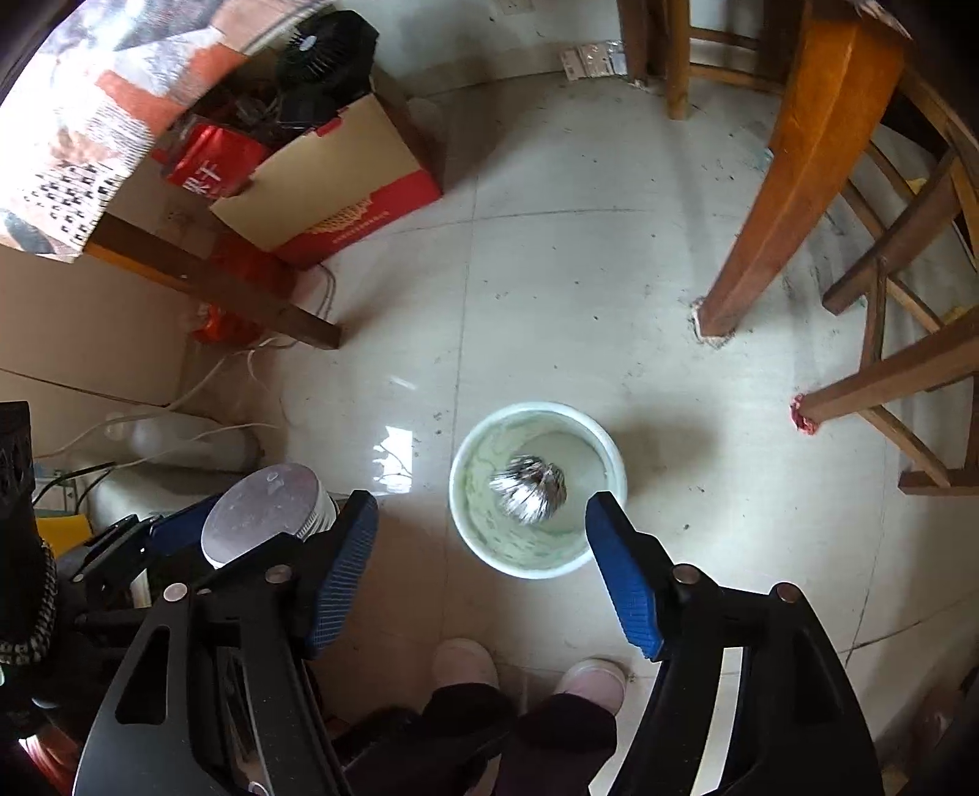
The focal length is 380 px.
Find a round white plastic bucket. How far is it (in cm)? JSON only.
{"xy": [603, 446], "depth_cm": 36.1}
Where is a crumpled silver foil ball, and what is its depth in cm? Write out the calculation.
Position in the image: (528, 490)
Endpoints: (505, 512), (555, 464)
Size in pixels = sqrt((555 - 505)^2 + (512 - 464)^2) = 69 px
True size ≈ 8.7 cm
Depth = focal length * true size / size in pixels = 380 * 8.7 / 69 = 47.9 cm
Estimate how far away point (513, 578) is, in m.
0.533
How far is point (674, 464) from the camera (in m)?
0.487
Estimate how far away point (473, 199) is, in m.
0.662
